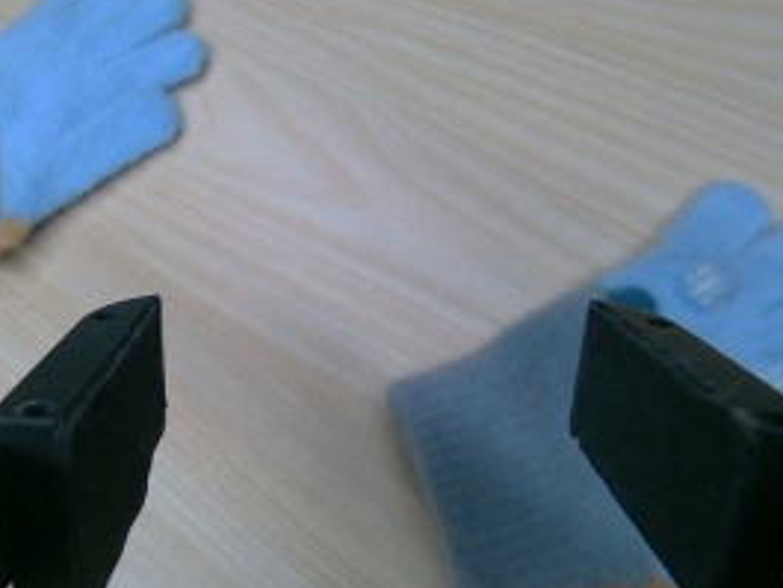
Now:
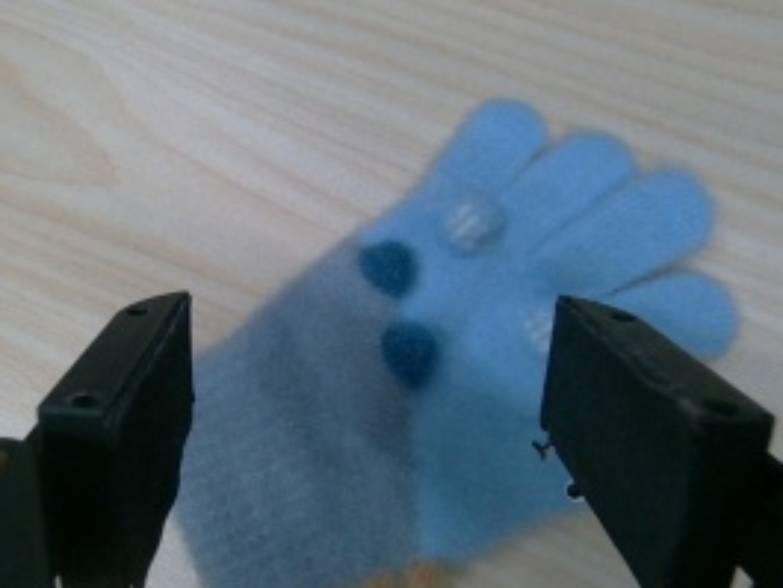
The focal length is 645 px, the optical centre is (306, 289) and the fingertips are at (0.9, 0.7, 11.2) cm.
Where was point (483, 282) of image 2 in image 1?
[719, 334]
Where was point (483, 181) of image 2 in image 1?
[714, 249]
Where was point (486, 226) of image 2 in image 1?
[724, 286]
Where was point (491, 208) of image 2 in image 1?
[726, 272]
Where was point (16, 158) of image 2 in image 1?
[273, 175]
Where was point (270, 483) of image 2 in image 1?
[523, 484]
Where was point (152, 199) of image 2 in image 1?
[398, 226]
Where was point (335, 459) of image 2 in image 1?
[576, 472]
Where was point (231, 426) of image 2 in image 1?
[489, 429]
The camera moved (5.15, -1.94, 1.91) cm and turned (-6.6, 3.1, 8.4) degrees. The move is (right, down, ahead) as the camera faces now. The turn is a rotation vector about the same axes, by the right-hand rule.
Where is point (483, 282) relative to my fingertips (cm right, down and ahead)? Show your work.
Match in image 1: (719, 334)
Lens distortion: small
With the camera's turn undone = (719, 334) rotated by (6.6, -3.1, -8.4) degrees = (670, 203)
Disparity in x = 670 - 483 = 187 px
Pixels from centre = 670 - 306 = 364 px
Depth = (focal length × move right - pixels from centre × move ahead) / disparity = (645 × 5.15 - 364 × 1.91) / 187 = (3321.75 - 695.24) / 187 = 2626.51 / 187 = 14.0 cm
Right of the camera = (x - centre x) × depth / focal length = (483 - 306) × 14.0 / 645 = 3.8 cm
Down from the camera = (y - centre y) × depth / focal length = (282 - 289) × 14.0 / 645 = -0.2 cm
Offset = (right, down, depth) - fingertips = (3.8, -0.2, 14.0) - (0.9, 0.7, 11.2) = (2.9, -0.9, 2.8) cm
Would closing now pinch that exact spot? no
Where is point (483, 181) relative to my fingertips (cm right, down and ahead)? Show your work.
Match in image 1: (714, 249)
Lens distortion: small
With the camera's turn undone = (714, 249) rotated by (6.6, -3.1, -8.4) degrees = (659, 120)
Disparity in x = 659 - 483 = 176 px
Pixels from centre = 659 - 306 = 353 px
Depth = (focal length × move right - pixels from centre × move ahead) / disparity = (645 × 5.15 - 353 × 1.91) / 176 = (3321.75 - 674.23) / 176 = 2647.52 / 176 = 15.0 cm
Right of the camera = (x - centre x) × depth / focal length = (483 - 306) × 15.0 / 645 = 4.1 cm
Down from the camera = (y - centre y) × depth / focal length = (181 - 289) × 15.0 / 645 = -2.5 cm
Offset = (right, down, depth) - fingertips = (4.1, -2.5, 15.0) - (0.9, 0.7, 11.2) = (3.2, -3.2, 3.8) cm
Would closing now pinch that exact spot? no
